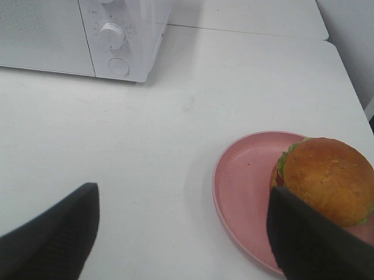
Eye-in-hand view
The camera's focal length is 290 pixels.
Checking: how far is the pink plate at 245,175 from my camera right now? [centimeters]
40.6
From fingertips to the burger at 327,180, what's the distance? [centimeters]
23.1
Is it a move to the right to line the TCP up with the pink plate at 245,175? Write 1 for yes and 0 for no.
1
